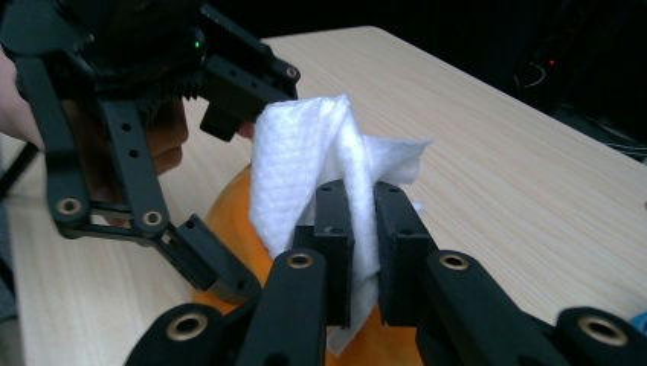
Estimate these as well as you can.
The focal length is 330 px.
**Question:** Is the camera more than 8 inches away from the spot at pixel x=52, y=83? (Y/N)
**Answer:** N

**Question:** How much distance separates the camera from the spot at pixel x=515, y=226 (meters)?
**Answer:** 0.302 meters

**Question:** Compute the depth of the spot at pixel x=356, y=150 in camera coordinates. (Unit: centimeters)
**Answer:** 10.0 centimeters

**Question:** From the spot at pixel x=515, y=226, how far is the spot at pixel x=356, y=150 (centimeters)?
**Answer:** 26.6 centimeters

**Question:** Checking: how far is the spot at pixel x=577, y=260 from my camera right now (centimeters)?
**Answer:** 28.1 centimeters

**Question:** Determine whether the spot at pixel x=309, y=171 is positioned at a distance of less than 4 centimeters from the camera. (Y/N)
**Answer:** N

